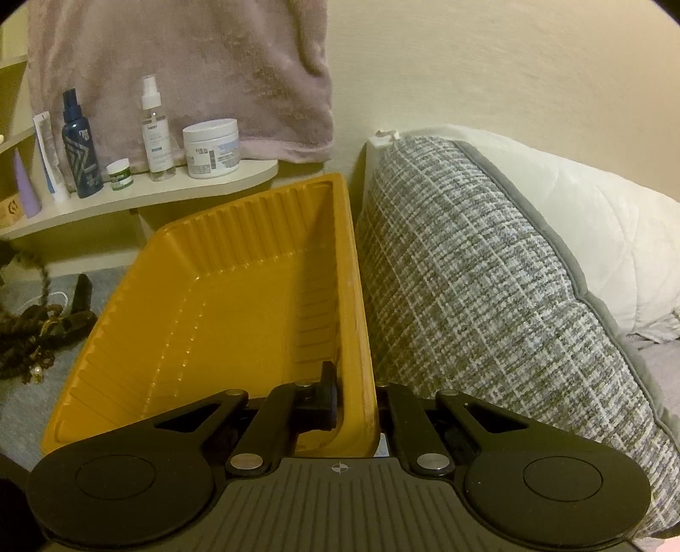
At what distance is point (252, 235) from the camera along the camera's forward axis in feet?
0.898

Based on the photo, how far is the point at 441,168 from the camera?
0.697 feet

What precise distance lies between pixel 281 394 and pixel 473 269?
0.134 metres

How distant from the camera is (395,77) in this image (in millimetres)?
333

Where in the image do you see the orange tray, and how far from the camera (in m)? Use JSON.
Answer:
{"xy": [203, 322], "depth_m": 0.238}

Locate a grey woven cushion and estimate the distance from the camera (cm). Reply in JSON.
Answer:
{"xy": [488, 297], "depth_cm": 16.2}

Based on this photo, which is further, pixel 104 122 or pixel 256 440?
pixel 104 122

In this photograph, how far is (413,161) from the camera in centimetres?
23.1

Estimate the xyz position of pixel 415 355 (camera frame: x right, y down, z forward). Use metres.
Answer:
(0.047, 0.038, 0.190)

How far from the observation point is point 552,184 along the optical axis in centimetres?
27.6

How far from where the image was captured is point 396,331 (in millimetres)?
209

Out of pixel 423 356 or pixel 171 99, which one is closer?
pixel 423 356

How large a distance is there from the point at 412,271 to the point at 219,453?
6.71 inches

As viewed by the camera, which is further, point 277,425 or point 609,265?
point 609,265

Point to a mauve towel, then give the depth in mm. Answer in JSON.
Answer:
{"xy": [182, 64], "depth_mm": 252}

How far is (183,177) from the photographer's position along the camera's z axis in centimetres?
30.6

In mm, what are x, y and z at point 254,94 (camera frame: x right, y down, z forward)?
(-93, -220, 293)

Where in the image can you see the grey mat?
[25,394]

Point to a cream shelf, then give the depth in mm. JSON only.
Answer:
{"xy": [140, 199], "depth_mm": 279}

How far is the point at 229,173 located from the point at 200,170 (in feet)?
0.103

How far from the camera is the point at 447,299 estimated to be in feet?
0.589

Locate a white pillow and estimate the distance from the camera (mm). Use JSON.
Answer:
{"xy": [595, 237], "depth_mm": 283}

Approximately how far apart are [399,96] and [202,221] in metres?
0.291
